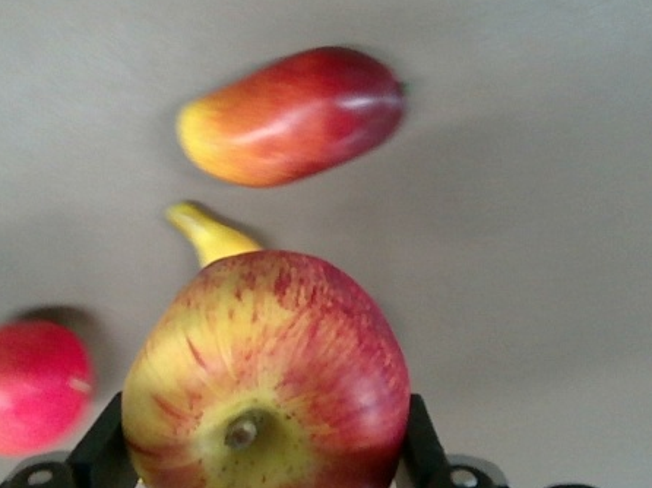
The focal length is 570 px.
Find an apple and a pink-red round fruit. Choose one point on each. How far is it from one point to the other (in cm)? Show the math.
Apple: at (266, 383), depth ≈ 12.1 cm
Pink-red round fruit: at (16, 386), depth ≈ 30.7 cm
Offset in the image plane ≈ 15.8 cm
Depth offset = 30.7 − 12.1 = 18.6 cm
Straight-line distance = √(offset in the image plane² + depth offset²) = √(15.8² + 18.6²) = 24.4 cm
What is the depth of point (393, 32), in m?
0.330
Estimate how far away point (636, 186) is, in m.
0.369
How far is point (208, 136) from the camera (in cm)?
29.4
